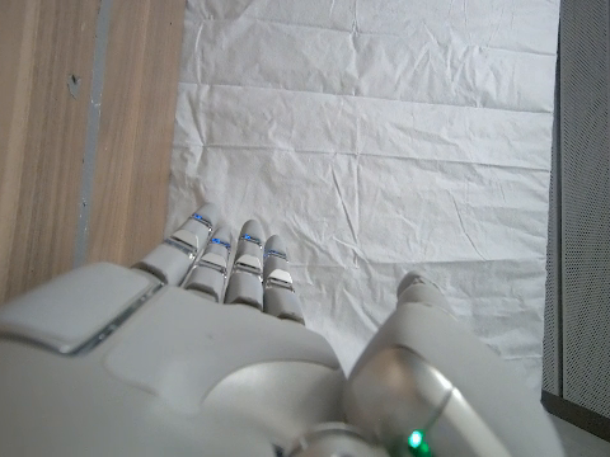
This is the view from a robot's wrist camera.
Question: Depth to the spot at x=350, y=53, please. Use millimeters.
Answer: About 581mm

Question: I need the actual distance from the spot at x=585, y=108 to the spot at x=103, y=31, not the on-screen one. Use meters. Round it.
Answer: About 1.70m

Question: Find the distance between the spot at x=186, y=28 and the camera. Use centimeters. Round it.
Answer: About 52cm

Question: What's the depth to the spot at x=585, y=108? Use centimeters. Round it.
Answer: About 125cm

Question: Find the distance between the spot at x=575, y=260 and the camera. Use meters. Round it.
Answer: About 1.24m

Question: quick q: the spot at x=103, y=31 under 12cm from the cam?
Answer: No

